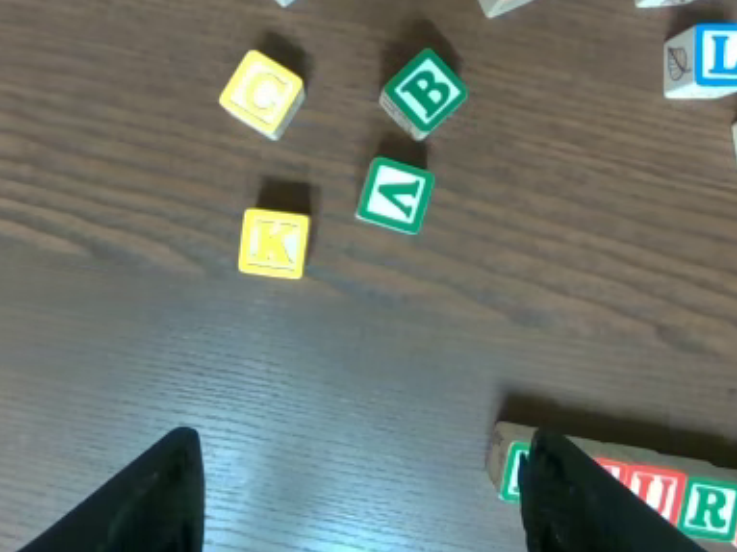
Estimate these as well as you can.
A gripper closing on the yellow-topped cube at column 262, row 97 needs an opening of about 3.3 centimeters.
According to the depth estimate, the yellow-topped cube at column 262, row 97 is 29.1 centimeters from the camera.
